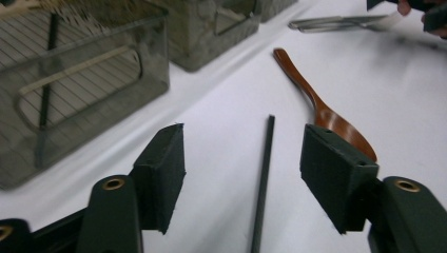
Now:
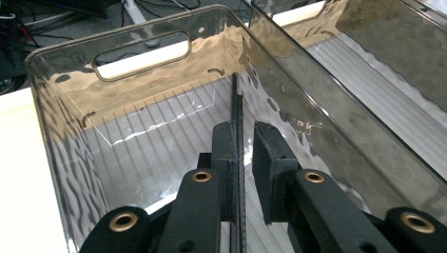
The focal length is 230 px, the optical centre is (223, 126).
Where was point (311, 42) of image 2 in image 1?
out of view
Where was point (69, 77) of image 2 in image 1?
out of view
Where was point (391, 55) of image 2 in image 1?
out of view
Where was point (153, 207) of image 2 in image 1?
out of view
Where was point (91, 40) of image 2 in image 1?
out of view
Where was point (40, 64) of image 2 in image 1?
out of view
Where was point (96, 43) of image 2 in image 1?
out of view
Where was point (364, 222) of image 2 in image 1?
on the gripper
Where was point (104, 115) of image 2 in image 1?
out of view
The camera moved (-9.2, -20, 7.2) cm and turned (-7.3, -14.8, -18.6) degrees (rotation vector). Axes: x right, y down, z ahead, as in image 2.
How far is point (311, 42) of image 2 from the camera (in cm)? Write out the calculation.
Same point in image 1: out of view, so can't triangulate
Depth by eye ~ 30.3 cm
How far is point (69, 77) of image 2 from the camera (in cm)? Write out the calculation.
Same point in image 1: out of view, so can't triangulate
Depth by eye ~ 17.9 cm
